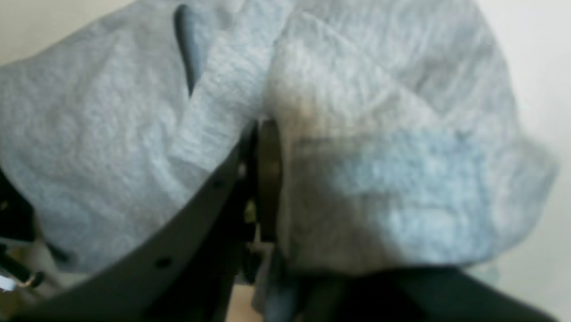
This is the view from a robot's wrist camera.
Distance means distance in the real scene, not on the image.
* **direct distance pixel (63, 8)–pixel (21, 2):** 0.05 meters
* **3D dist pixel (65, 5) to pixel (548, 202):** 0.34 meters
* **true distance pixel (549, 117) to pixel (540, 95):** 0.01 meters
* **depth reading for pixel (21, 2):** 0.23 meters
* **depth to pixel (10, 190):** 0.21 meters
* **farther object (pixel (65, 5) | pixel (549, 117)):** pixel (65, 5)
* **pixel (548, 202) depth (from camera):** 0.14 meters
